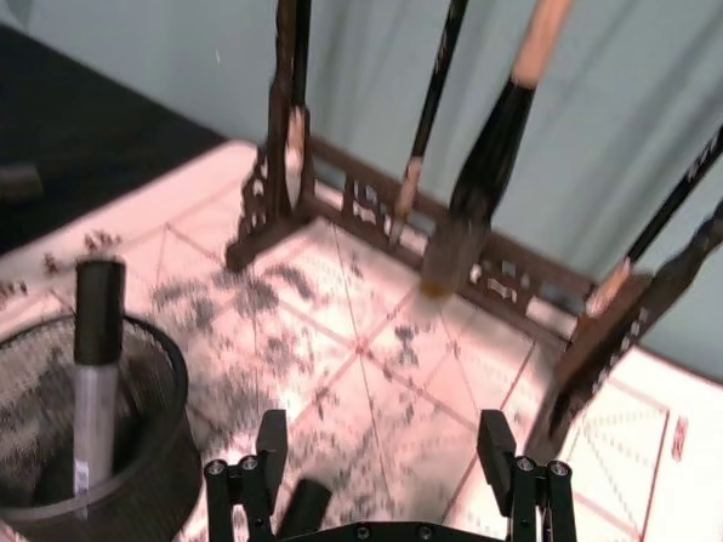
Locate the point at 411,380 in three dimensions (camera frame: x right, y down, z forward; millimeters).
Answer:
(36, 78, 340)

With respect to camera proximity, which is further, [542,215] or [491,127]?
[542,215]

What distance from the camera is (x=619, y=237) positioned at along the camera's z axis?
34.6cm

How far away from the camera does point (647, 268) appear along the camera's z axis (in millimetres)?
342

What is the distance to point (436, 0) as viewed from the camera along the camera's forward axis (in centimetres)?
34.0

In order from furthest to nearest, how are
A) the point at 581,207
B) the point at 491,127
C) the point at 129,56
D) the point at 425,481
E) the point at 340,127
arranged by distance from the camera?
the point at 129,56
the point at 340,127
the point at 581,207
the point at 425,481
the point at 491,127

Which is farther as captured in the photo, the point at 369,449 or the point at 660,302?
the point at 369,449

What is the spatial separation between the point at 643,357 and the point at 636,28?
0.804ft

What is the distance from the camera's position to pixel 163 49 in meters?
0.484

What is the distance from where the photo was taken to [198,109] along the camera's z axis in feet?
1.671

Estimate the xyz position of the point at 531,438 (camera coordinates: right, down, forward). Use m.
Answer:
(0.115, 0.113, 0.319)

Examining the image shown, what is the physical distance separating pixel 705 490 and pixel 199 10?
553 mm

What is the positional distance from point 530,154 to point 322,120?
18.9 centimetres

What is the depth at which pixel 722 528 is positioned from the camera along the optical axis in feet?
0.942

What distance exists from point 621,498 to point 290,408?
21.8 centimetres

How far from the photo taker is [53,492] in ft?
0.841

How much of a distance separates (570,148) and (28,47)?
0.641 metres

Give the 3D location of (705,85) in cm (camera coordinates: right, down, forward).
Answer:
(20.1, -10.9, 27.5)

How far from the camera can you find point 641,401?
35.1 centimetres

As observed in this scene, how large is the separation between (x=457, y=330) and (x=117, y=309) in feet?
0.833

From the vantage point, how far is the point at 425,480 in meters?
0.289

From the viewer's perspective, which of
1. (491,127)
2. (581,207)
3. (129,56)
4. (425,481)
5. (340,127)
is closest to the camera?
(491,127)

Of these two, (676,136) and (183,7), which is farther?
(183,7)
